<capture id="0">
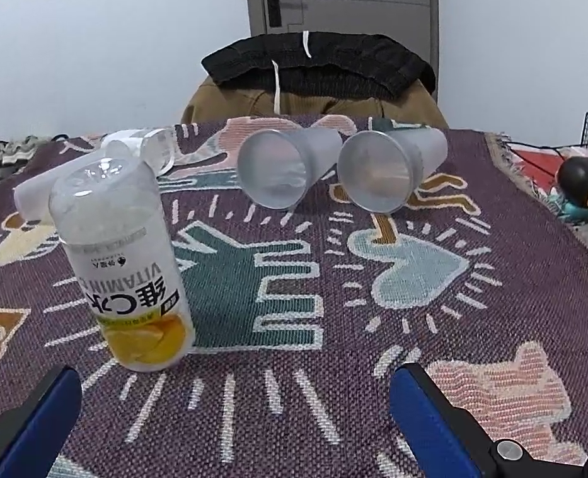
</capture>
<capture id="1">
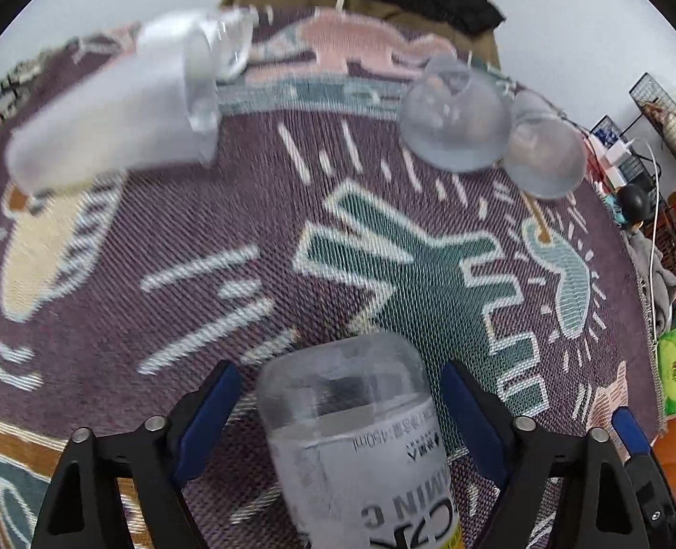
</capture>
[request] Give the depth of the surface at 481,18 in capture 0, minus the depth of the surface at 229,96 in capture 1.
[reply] 96.9 centimeters
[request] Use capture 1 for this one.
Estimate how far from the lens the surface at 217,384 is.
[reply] 9.2 centimeters
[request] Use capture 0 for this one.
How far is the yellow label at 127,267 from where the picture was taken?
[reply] 18.6 centimeters
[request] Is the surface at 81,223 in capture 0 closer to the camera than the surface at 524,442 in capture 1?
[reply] no
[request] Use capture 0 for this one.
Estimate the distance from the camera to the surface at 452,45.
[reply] 147.3 centimeters
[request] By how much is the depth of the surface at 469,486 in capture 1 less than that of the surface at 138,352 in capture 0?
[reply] 9.6 centimeters
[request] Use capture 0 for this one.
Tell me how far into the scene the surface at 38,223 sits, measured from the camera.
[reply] 41.1 centimeters
